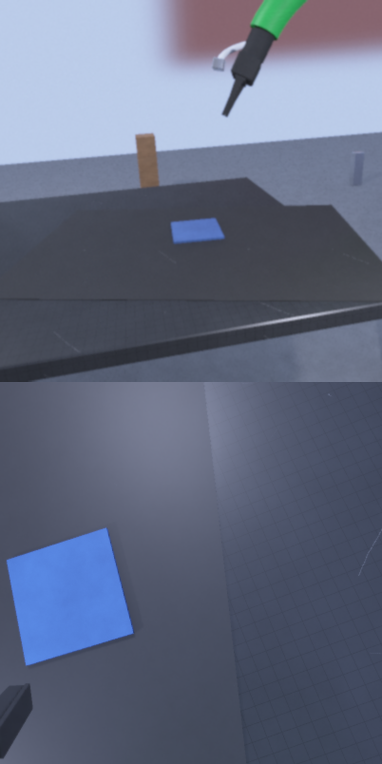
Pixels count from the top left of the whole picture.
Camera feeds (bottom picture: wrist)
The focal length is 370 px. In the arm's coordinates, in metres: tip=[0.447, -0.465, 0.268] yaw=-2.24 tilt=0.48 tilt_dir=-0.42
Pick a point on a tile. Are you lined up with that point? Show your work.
Tile: pixel (68, 597)
Going straight down, the gripper lands at: (220, 658)
Error right in the picture: about -0.142 m
Error up in the picture: about 0.057 m
Picture right, in the arm's axes = (cos(yaw), sin(yaw)) = (cos(-2.24), sin(-2.24)) = (-0.620, -0.784)
Picture up, in the arm's axes = (-sin(yaw), cos(yaw)) = (0.784, -0.620)
Move = error right * picture right + error up * picture up = -0.142 * (-0.620, -0.784) + 0.057 * (0.784, -0.620) = (0.133, 0.076) m
New position = tip + move = (0.447, -0.465) + (0.133, 0.076) = (0.580, -0.389) m
Distance to move = sqrt(0.133^2 + 0.076^2) = 0.153 m
Lined up (within 0.02 m)? 0.153 >= 0.02, so no
